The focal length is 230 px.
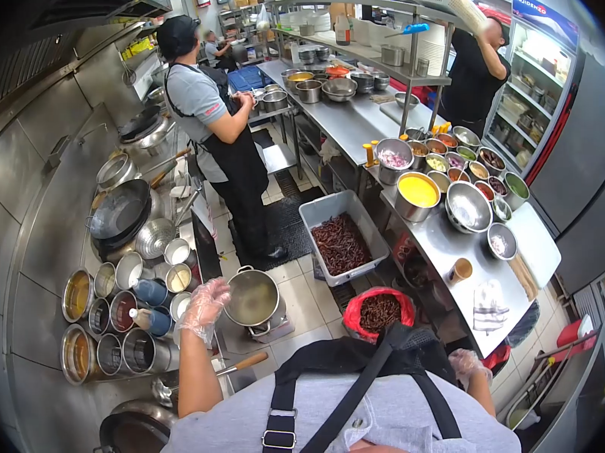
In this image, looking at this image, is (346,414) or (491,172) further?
(491,172)

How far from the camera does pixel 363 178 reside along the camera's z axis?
3.662 feet

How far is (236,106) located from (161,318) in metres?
0.97

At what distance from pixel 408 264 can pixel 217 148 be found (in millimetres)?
1042

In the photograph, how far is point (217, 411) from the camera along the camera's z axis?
0.20m

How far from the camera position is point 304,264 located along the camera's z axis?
5.538 ft

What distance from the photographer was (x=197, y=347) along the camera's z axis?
0.38 m

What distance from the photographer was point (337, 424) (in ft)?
0.53

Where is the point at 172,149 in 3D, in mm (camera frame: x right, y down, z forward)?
(-1059, -638, 1612)

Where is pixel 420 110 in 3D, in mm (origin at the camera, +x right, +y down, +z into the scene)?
(738, -724, 1180)

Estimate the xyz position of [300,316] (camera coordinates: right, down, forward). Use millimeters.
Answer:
(-14, 599, 1457)

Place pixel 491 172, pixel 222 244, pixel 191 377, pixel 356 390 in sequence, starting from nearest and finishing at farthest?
pixel 356 390, pixel 191 377, pixel 491 172, pixel 222 244

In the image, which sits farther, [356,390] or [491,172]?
[491,172]

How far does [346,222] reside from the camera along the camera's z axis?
1.38 m

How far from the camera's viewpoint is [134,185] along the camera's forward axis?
1079mm

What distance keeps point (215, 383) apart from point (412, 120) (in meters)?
1.44

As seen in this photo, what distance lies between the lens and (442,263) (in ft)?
2.41

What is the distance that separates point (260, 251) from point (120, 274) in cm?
90.8

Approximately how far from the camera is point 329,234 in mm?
1341

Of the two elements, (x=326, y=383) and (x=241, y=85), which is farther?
(x=241, y=85)

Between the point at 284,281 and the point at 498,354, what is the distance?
149.6 centimetres

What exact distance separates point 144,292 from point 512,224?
58.25 inches

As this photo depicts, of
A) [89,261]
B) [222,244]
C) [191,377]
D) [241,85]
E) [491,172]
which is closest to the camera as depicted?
[191,377]
